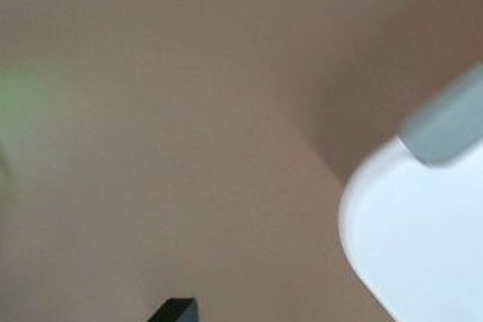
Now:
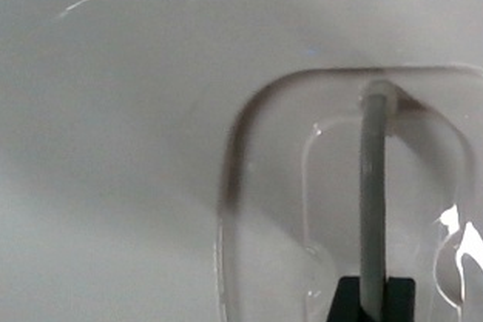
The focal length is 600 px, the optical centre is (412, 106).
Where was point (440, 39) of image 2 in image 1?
out of view
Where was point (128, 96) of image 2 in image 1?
out of view
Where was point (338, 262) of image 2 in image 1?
out of view
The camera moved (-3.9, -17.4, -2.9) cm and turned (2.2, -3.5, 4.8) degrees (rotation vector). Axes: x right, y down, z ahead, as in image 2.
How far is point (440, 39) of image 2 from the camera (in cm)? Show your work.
Match in image 1: out of view, so can't triangulate
Estimated depth ≈ 19.3 cm
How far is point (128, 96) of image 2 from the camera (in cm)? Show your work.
Match in image 1: out of view, so can't triangulate
Estimated depth ≈ 18.2 cm
